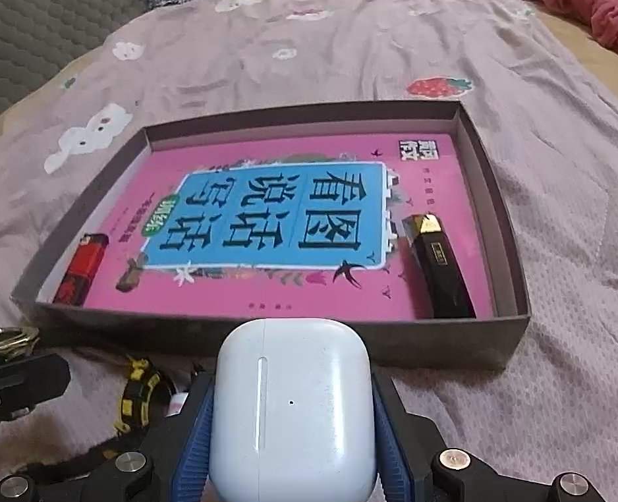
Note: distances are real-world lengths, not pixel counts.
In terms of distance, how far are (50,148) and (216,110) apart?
0.756 feet

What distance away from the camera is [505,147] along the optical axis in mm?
305

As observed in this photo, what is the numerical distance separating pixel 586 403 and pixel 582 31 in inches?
31.23

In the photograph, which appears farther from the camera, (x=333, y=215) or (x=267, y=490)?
(x=333, y=215)

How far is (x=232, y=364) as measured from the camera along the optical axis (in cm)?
10.5

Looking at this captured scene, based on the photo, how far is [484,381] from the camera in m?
0.176

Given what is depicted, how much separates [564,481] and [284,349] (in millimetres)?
78

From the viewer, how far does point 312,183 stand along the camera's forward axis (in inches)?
11.78

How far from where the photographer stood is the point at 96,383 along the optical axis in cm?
20.8

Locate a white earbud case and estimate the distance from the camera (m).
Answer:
(294, 419), 0.094 m

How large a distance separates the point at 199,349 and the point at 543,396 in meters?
0.177

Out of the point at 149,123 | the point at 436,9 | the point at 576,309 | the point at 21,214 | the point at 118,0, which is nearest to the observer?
the point at 576,309

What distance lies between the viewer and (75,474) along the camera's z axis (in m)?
0.159

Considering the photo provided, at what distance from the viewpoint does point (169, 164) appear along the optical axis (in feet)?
1.182

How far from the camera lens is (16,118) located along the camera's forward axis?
1.945 feet

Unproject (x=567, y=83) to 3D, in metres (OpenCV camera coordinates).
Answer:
(0.308, -0.205, 0.384)

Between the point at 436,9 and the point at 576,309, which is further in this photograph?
the point at 436,9

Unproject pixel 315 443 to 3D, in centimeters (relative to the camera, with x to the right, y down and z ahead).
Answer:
(0.2, 4.6, 9.0)
